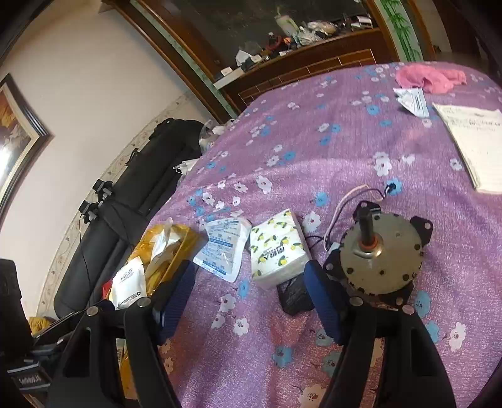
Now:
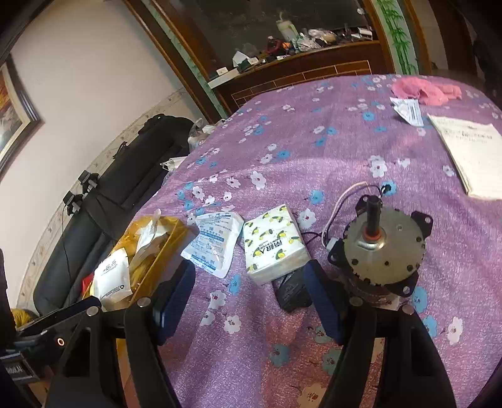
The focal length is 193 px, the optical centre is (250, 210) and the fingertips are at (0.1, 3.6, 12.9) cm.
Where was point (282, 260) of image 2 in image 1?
[284, 266]
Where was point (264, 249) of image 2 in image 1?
[268, 256]
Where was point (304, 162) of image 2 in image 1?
[307, 164]
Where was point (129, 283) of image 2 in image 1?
[145, 289]
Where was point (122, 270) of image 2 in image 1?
[138, 277]
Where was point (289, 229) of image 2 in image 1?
[292, 235]
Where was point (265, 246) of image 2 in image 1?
[268, 252]
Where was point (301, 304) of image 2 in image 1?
[304, 308]
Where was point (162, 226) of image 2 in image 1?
[175, 233]
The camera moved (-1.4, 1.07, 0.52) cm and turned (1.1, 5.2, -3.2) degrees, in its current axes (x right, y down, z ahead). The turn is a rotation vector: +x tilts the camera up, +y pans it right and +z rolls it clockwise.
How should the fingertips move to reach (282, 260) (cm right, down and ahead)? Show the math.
Match in image 1: (284, 266)
Lens distortion: small
Without the rotation = (284, 266) rotated by (-1.1, -5.2, 3.2) degrees = (263, 271)
Parallax in x = 263 - 282 = -19 px
Pixels from centre = 263 - 250 = 13 px
Depth = (focal length · move right - pixels from centre · move ahead) / parallax = (193 · (-1.4) - 13 · 0.52) / (-19) = (-270.2 - 6.76) / (-19) = -276.96 / (-19) = 14.6 cm
Right of the camera = (x - centre x) · depth / focal length = (282 - 250) · 14.6 / 193 = 2.4 cm
Down from the camera = (y - centre y) · depth / focal length = (260 - 210) · 14.6 / 193 = 3.8 cm
From the fingertips = (right, down, depth) - fingertips = (2.4, 3.8, 14.6) - (0.1, 3.6, 12.9) = (2.3, 0.2, 1.7) cm
Between the fingers? no
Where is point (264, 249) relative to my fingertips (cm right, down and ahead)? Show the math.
Match in image 1: (268, 256)
Lens distortion: small
Without the rotation = (268, 256) rotated by (-1.1, -5.2, 3.2) degrees = (248, 260)
Parallax in x = 248 - 264 = -16 px
Pixels from centre = 248 - 250 = -2 px
Depth = (focal length · move right - pixels from centre · move ahead) / parallax = (193 · (-1.4) - (-2) · 0.52) / (-16) = (-270.2 - (-1.04)) / (-16) = -269.16 / (-16) = 16.8 cm
Right of the camera = (x - centre x) · depth / focal length = (264 - 250) · 16.8 / 193 = 1.2 cm
Down from the camera = (y - centre y) · depth / focal length = (249 - 210) · 16.8 / 193 = 3.4 cm
From the fingertips = (right, down, depth) - fingertips = (1.2, 3.4, 16.8) - (0.1, 3.6, 12.9) = (1.1, -0.2, 3.9) cm
Between the fingers? no
